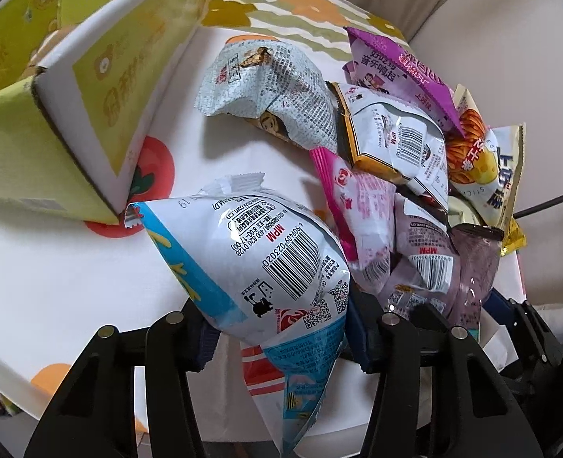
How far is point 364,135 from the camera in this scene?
0.142 meters

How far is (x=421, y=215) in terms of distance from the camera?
5.43 inches

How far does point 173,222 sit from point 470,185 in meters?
0.229

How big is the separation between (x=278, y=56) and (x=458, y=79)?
104.1cm

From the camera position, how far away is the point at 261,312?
7.4 centimetres

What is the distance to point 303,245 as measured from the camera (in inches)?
3.15

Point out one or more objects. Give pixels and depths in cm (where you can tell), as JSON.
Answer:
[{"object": "yellow-green cardboard box", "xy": [98, 100], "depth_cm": 7.1}, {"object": "round white table", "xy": [47, 266]}, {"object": "grey-white bag", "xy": [276, 92], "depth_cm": 14.3}, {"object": "pink bag", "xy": [359, 198], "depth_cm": 13.8}, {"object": "magenta bag", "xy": [402, 68], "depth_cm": 15.8}]

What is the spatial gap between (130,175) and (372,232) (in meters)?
0.158

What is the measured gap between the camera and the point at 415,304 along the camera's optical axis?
0.116m

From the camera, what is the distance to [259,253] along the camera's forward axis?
7.4 centimetres

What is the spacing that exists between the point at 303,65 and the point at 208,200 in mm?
130

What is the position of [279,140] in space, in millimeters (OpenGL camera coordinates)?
(-2, 72, -190)

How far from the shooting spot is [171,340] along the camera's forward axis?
6.5 centimetres

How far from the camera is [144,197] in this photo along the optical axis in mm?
147

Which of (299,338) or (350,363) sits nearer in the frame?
(299,338)

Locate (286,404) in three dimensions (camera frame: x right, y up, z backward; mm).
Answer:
(2, -66, -74)

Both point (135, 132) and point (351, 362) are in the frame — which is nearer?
point (135, 132)

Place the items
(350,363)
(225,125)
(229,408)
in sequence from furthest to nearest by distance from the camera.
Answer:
1. (225,125)
2. (350,363)
3. (229,408)
